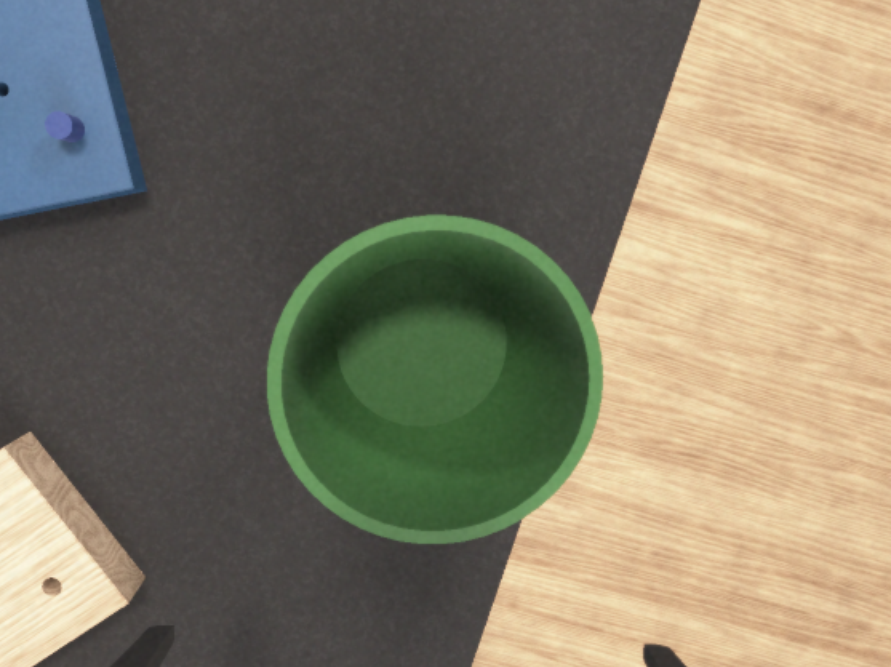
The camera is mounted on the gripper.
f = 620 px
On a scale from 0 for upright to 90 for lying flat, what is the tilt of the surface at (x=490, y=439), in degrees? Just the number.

16

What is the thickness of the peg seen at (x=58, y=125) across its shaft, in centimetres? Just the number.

0.8

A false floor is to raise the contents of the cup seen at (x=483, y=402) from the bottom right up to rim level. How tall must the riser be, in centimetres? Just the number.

5.3

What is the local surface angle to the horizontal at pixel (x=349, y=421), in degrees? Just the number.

71

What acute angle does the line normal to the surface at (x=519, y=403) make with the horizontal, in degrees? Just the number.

17

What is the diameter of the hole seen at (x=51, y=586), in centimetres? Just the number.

0.6

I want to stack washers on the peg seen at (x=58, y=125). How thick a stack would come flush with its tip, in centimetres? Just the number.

0.8

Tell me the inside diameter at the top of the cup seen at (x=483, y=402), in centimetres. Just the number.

7.6

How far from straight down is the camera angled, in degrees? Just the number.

12

